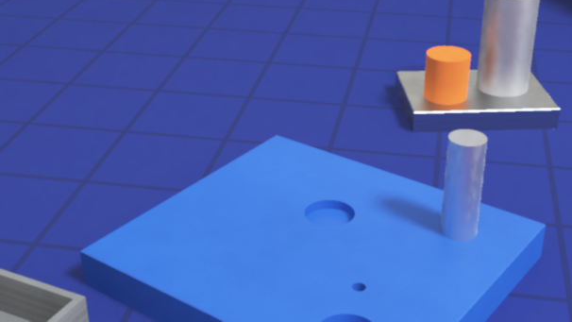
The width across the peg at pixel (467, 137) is 15 millimeters.
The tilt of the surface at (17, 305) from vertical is 0 deg.
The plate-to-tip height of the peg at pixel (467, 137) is 43 millimeters.
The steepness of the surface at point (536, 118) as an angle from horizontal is 90 deg.
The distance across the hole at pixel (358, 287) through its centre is 5 millimeters.
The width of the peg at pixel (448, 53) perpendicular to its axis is 24 millimeters.
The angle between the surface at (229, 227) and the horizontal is 0 deg.
